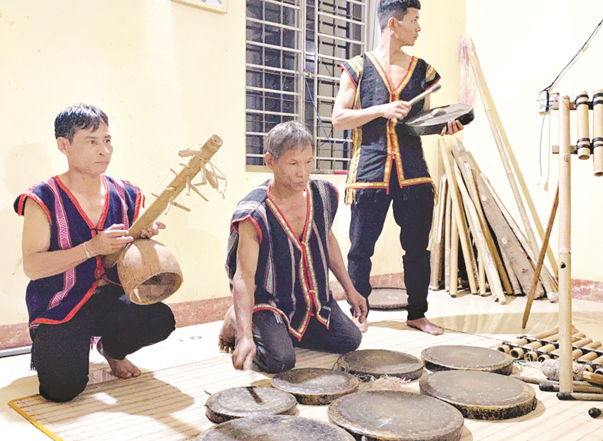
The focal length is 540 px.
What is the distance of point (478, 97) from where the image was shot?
516cm

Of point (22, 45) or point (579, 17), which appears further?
point (579, 17)

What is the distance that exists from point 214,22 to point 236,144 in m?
0.78

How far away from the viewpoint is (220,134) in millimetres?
3500

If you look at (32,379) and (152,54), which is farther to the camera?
(152,54)

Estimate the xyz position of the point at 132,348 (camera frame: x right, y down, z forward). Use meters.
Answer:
(-0.74, 0.56, 2.35)

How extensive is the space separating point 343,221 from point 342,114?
1.32 metres

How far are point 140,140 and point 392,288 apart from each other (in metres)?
2.39

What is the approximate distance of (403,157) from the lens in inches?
125

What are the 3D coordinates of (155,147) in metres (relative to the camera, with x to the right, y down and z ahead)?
(-0.88, -0.44, 3.26)

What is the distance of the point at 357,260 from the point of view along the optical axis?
10.6 ft

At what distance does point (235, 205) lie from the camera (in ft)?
12.0

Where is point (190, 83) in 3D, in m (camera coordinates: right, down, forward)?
(-0.69, -0.86, 3.39)

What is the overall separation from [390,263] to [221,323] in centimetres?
185

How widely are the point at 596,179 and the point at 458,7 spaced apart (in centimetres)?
210

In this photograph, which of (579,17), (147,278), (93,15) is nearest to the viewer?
(147,278)

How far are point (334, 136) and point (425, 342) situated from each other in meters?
2.10

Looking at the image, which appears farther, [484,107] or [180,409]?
[484,107]

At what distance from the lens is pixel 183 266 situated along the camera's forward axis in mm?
3407

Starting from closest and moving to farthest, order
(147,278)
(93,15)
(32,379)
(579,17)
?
(147,278) < (32,379) < (93,15) < (579,17)

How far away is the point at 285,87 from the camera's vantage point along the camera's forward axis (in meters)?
4.20

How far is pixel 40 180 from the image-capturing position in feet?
9.45

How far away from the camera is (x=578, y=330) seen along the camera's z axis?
128 inches
